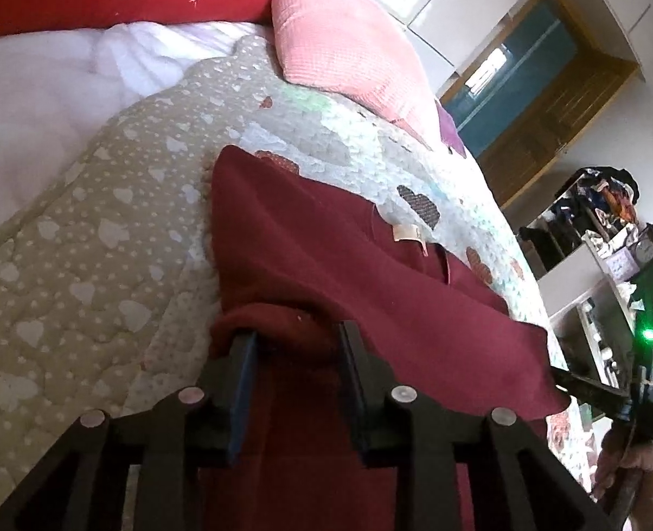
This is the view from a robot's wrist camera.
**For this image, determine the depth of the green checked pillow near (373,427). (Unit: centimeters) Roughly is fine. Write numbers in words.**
not in view

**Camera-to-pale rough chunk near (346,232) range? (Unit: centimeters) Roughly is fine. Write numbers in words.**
not found

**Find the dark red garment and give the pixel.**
(352,269)

